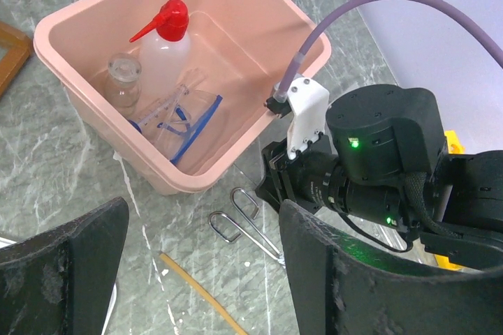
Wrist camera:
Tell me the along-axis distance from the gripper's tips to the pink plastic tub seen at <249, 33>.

359 mm

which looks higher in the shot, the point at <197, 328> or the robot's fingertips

the robot's fingertips

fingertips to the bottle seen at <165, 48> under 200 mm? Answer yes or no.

no

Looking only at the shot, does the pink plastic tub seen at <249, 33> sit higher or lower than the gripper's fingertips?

higher

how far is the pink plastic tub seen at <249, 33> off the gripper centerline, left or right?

54 mm right

